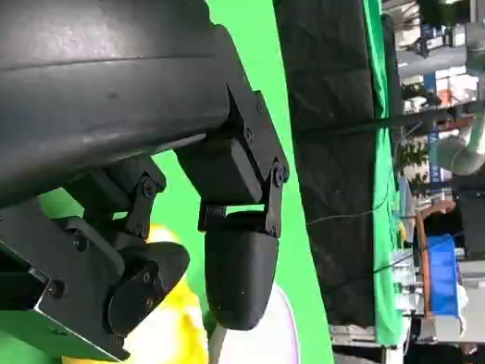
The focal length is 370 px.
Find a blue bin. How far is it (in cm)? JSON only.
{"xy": [441, 245], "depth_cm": 112.0}
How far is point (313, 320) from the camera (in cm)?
56.6
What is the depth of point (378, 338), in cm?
111.1
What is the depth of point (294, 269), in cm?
50.5
